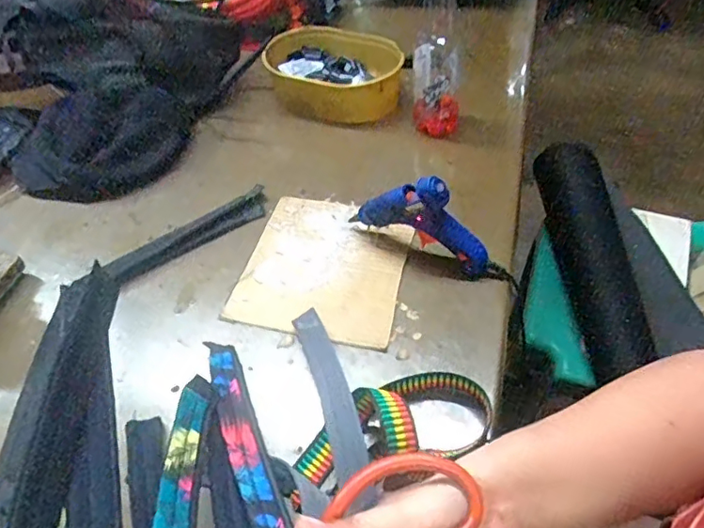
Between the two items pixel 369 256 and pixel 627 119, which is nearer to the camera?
pixel 369 256

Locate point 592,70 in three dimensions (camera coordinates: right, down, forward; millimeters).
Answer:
(793, -637, 1809)

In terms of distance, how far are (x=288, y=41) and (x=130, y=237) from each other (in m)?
0.358

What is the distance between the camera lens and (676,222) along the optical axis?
0.905m

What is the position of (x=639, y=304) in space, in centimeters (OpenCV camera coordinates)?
(42.5, 6.0, 81.2)

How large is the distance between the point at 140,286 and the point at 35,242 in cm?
16.0

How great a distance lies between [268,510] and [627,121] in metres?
1.652

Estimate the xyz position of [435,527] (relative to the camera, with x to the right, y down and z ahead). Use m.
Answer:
(0.042, 0.132, 0.275)

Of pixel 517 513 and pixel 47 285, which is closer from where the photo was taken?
pixel 517 513

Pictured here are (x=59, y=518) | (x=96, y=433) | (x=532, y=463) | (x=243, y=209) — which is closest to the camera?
(x=59, y=518)

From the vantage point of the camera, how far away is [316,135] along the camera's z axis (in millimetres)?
691

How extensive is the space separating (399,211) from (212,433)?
0.255 metres

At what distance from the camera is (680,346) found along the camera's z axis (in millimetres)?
797

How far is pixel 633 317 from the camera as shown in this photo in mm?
810

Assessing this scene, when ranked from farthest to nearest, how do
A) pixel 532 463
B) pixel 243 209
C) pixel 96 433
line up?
pixel 243 209, pixel 532 463, pixel 96 433

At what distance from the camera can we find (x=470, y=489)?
0.930 ft

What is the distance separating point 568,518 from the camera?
318mm

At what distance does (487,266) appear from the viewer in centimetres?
52.2

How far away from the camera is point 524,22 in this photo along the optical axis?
941 millimetres

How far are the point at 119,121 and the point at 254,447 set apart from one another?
0.468m

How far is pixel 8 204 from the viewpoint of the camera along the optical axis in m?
0.655

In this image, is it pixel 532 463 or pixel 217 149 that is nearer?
pixel 532 463

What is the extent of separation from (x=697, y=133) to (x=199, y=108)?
1488 mm
